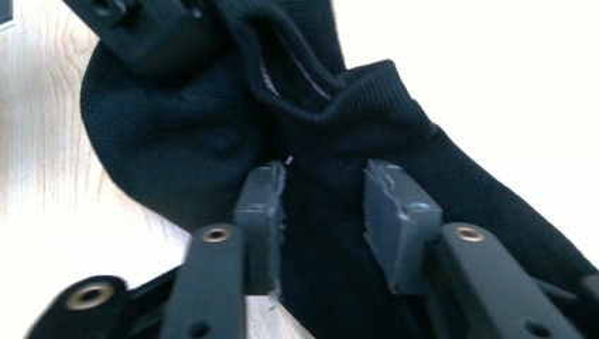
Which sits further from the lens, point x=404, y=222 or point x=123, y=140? point x=123, y=140
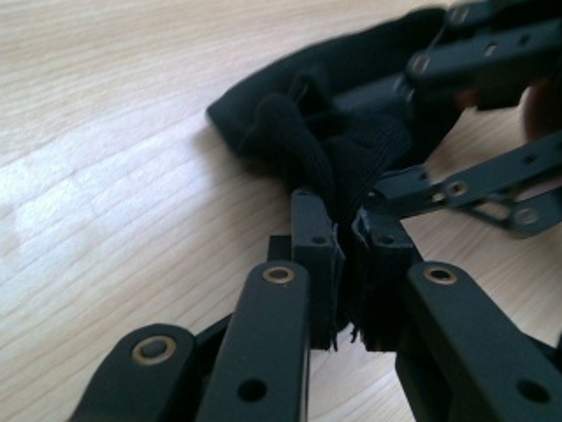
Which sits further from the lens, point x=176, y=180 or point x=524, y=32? point x=176, y=180
